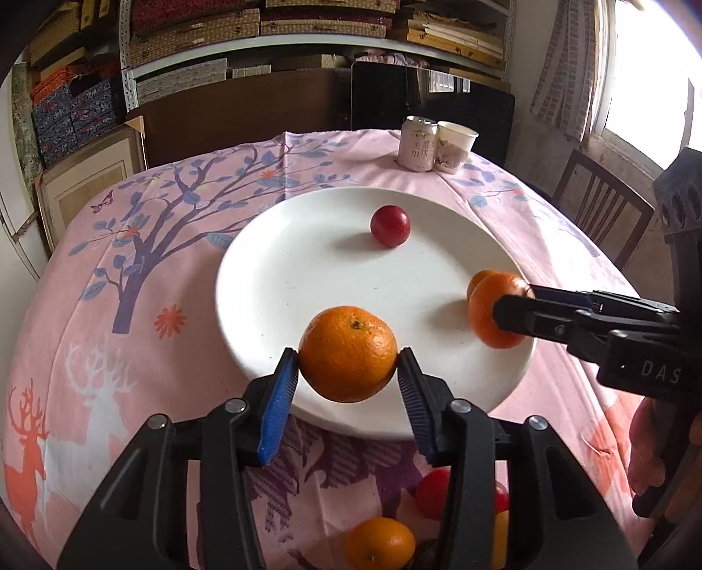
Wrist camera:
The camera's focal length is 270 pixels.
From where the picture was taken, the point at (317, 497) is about 12.2 cm away.
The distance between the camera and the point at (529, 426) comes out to 5.8 cm.
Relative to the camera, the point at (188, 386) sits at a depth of 16.0 cm.
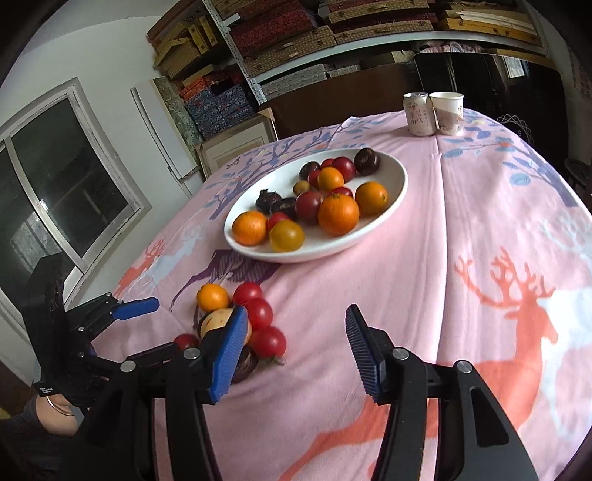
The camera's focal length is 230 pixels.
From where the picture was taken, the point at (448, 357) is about 12.0 cm away.
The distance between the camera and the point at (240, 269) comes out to 29.0 cm.
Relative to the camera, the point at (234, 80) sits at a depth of 122.1 cm.
